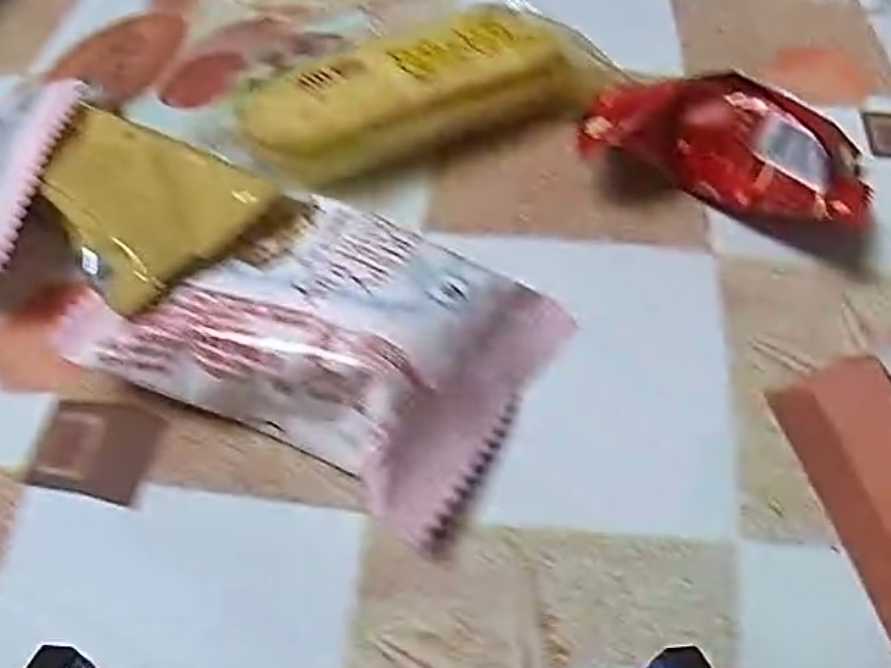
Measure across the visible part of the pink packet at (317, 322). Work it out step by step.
True size ≈ 4.4 cm
Endpoints: (260, 430), (376, 214)
Apparent size = √((376 - 260)² + (430 - 214)²) = 245 px
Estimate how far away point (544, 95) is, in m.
0.191
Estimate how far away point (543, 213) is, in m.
0.182
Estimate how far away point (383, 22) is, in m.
0.231
